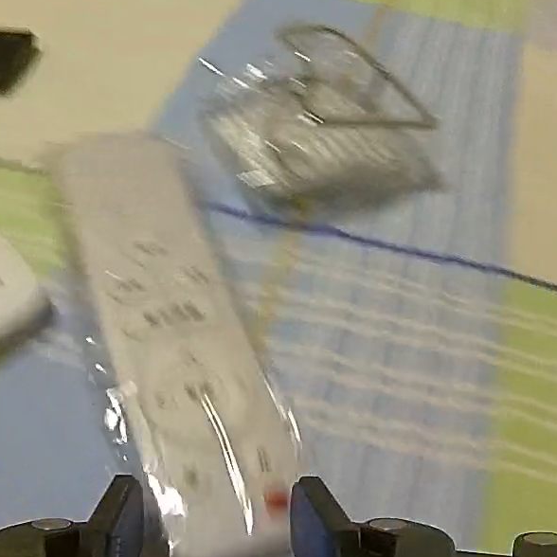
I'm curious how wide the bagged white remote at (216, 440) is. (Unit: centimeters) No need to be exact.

4 centimetres

